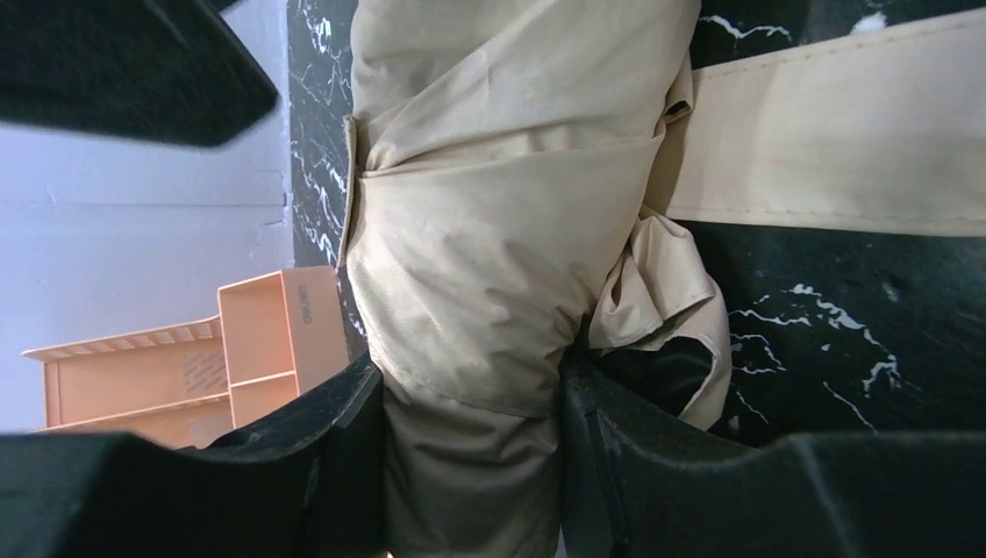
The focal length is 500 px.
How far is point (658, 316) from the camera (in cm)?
9.9
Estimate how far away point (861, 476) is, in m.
0.03
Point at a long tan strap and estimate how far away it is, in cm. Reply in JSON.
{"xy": [830, 140], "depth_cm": 8.1}
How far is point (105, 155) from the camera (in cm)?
51.7
